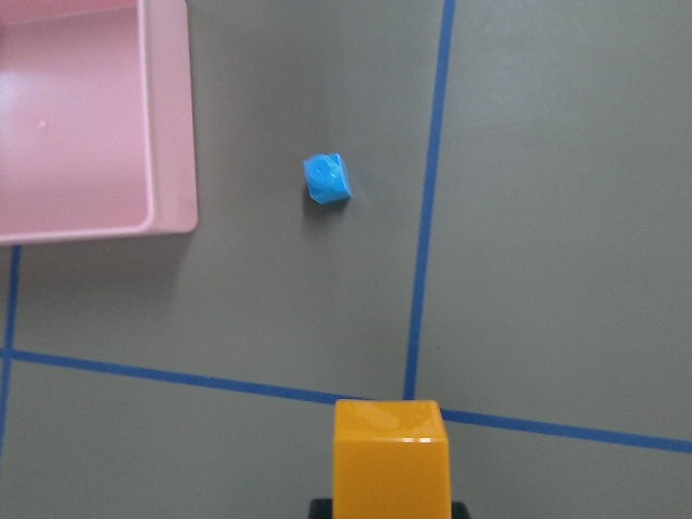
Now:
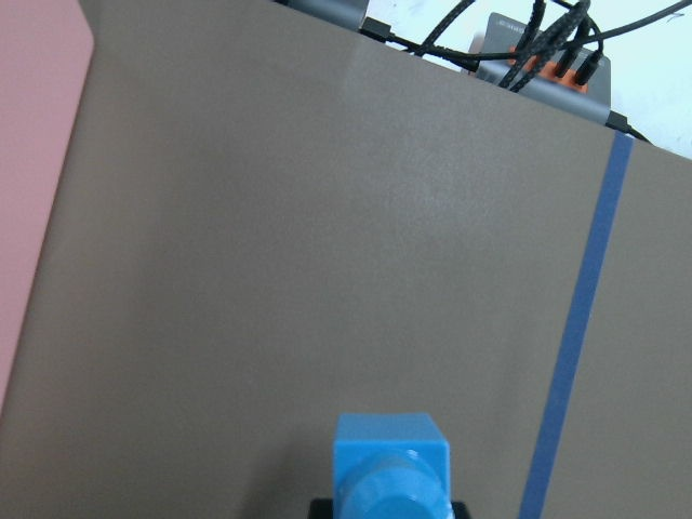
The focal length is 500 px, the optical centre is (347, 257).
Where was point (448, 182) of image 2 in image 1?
[364, 15]
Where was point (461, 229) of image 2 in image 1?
[375, 37]
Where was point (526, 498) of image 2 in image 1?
[430, 156]
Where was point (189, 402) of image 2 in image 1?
[267, 148]
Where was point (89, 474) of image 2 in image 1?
[235, 185]
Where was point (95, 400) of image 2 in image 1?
[229, 156]
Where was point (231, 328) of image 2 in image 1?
[277, 113]
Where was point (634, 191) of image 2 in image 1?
out of view
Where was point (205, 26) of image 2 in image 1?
out of view
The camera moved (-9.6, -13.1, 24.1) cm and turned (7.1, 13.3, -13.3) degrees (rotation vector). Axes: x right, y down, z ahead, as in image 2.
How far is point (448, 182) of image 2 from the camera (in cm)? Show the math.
Same point in image 1: (364, 15)
Lens distortion: small
With the camera's turn undone = (364, 15) rotated by (-7.1, -13.3, 13.3) degrees = (296, 83)
Parallax in x = 296 − 448 = -152 px
Pixels from centre = 296 − 347 = -51 px
Depth = (focal length × move right − pixels from centre × move ahead) / parallax = (500 × (-9.6) − (-51) × 24.1) / (-152) = (-4800 − (-1229.1)) / (-152) = -3570.9 / (-152) = 23.5 cm
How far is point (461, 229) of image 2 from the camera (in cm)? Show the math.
Same point in image 1: (375, 37)
Lens distortion: small
With the camera's turn undone = (375, 37) rotated by (-7.1, -13.3, 13.3) degrees = (302, 105)
Parallax in x = 302 − 461 = -159 px
Pixels from centre = 302 − 347 = -45 px
Depth = (focal length × move right − pixels from centre × move ahead) / parallax = (500 × (-9.6) − (-45) × 24.1) / (-159) = (-4800 − (-1084.5)) / (-159) = -3715.5 / (-159) = 23.4 cm
